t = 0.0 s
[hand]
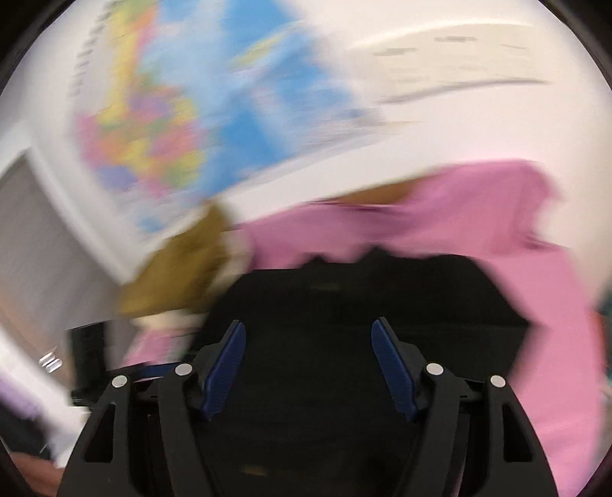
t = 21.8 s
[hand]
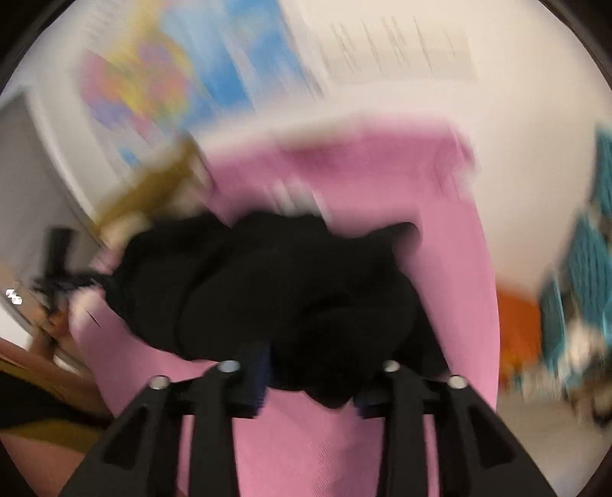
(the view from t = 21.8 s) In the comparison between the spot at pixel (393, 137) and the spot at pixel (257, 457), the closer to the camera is the spot at pixel (257, 457).
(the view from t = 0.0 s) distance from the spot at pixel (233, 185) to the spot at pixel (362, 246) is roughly 279 mm
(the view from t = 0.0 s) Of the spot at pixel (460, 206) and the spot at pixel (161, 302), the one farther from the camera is the spot at pixel (161, 302).
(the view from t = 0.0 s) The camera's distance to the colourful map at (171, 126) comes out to 358 mm.
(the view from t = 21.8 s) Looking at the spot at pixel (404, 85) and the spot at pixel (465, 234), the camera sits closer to the spot at pixel (465, 234).
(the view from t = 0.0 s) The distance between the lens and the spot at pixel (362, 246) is 404 mm.
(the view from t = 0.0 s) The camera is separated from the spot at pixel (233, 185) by 442 mm.
